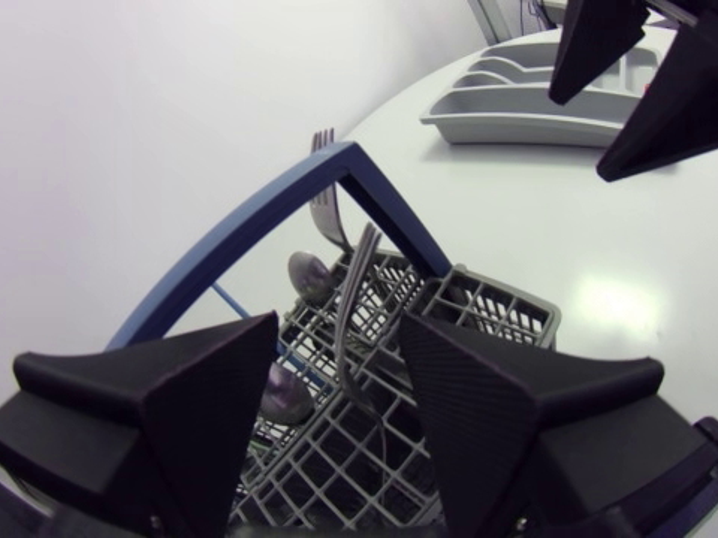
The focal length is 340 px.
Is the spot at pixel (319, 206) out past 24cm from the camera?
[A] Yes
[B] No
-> B
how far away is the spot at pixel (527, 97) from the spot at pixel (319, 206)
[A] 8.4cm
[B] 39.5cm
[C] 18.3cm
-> B
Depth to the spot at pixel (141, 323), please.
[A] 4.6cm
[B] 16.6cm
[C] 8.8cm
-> C
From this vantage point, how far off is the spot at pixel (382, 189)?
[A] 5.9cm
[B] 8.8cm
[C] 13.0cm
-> C
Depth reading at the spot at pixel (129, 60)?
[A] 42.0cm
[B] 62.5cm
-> A
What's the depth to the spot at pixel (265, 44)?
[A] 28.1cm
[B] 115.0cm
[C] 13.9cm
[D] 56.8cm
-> D
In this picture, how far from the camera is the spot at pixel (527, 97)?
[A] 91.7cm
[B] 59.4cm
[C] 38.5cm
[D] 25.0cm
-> C
